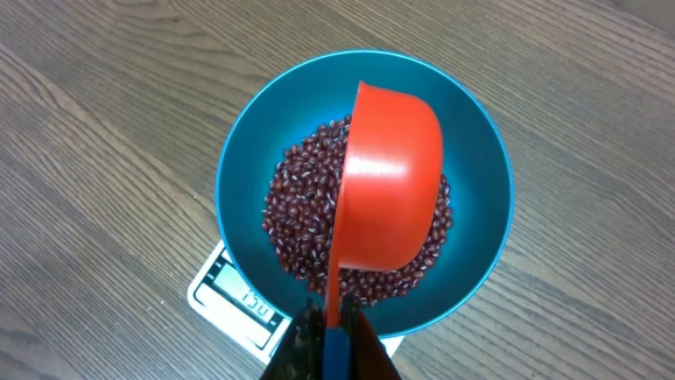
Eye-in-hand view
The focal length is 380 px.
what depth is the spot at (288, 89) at The distance between the lens and the spot at (288, 89) is 238mm.
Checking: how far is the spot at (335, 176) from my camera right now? From the viewpoint of this photo, the spot at (335, 176) is 261mm away.
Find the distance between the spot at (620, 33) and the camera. Along the camera's viewing axis, the spot at (620, 33) is 343mm out.
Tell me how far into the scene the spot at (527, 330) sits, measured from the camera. The spot at (527, 330) is at a depth of 289mm.
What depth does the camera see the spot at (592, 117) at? In this image, the depth of the spot at (592, 117) is roughly 326mm.
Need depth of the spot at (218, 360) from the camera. Along the camera's viewing axis, the spot at (218, 360) is 291mm out.
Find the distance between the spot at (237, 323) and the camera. The depth of the spot at (237, 323) is 281mm.
